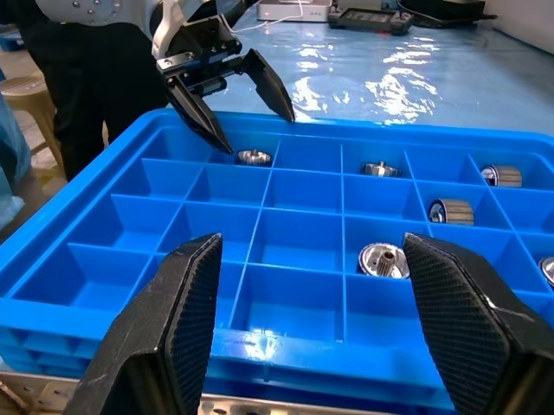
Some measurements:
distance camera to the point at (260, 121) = 11.5 in.
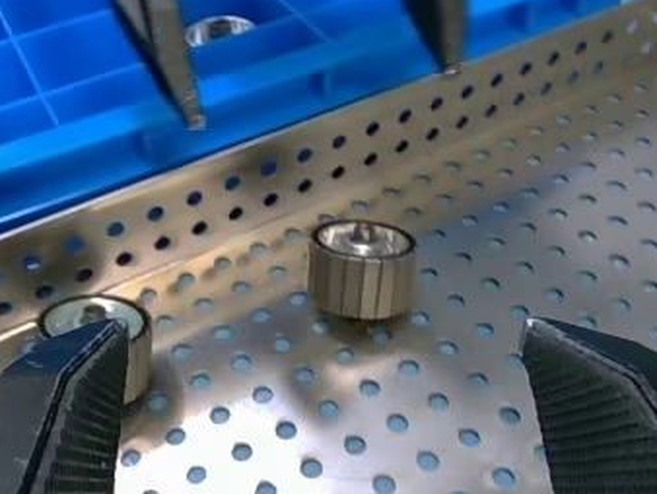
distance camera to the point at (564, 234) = 11.5 in.
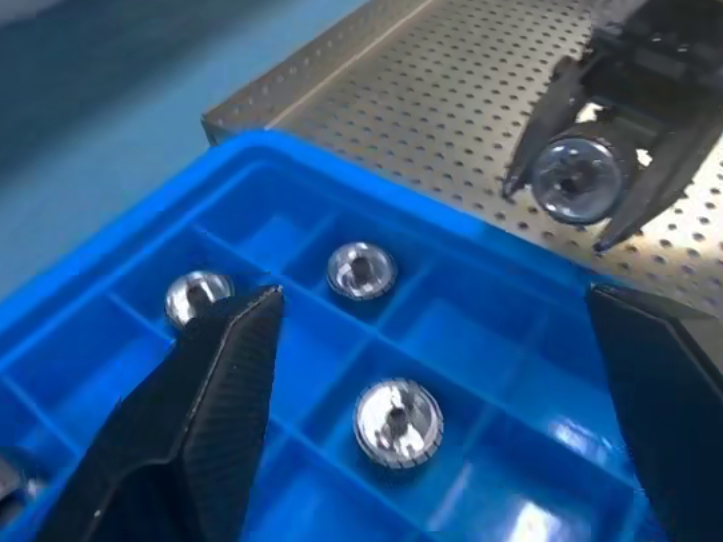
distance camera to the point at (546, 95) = 9.2 in.
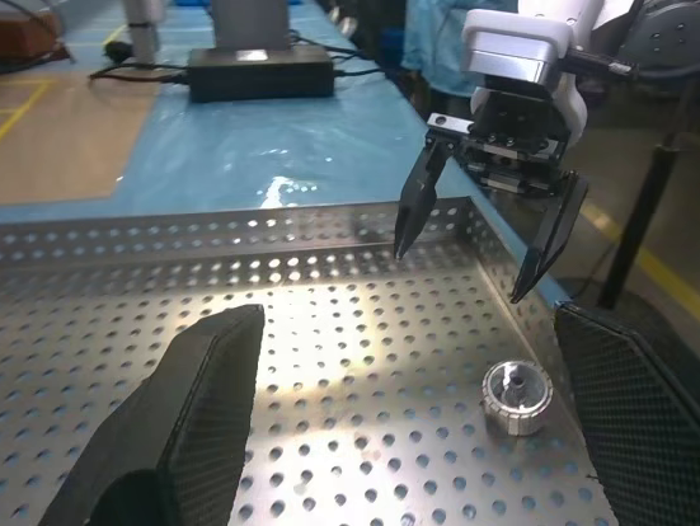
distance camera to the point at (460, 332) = 13.0 in.
